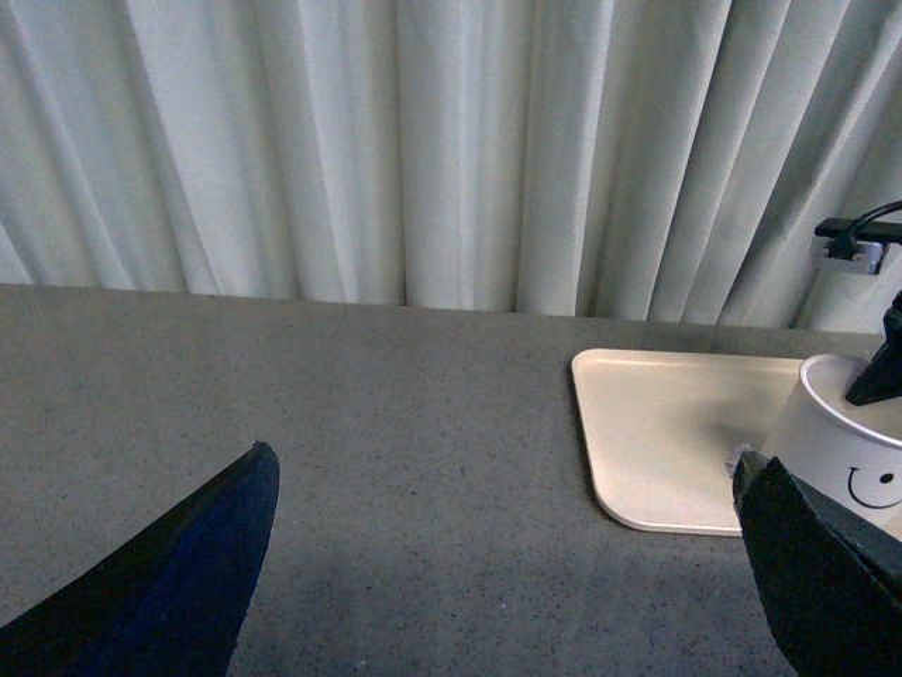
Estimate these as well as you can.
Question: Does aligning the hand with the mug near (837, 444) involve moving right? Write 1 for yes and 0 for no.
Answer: 1

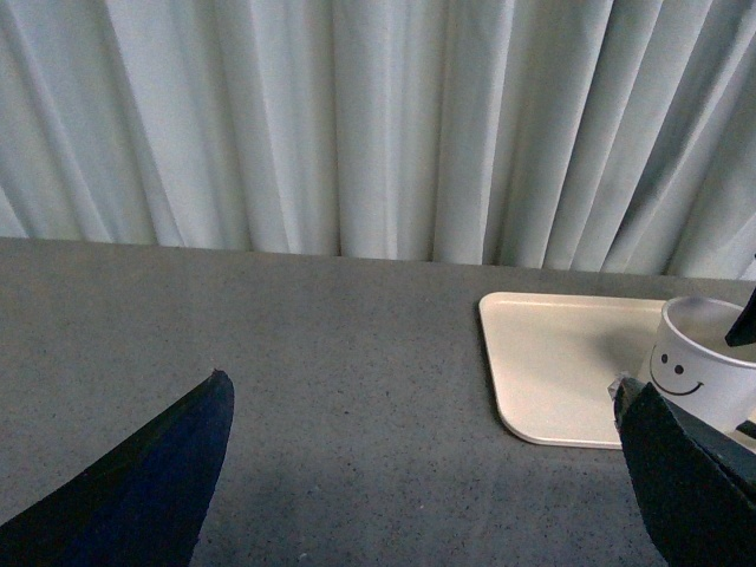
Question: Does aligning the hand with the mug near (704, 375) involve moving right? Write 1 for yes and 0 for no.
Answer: 1

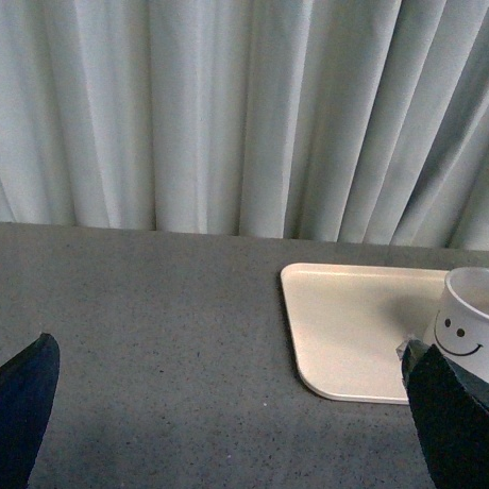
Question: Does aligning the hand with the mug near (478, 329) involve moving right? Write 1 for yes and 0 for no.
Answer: 1

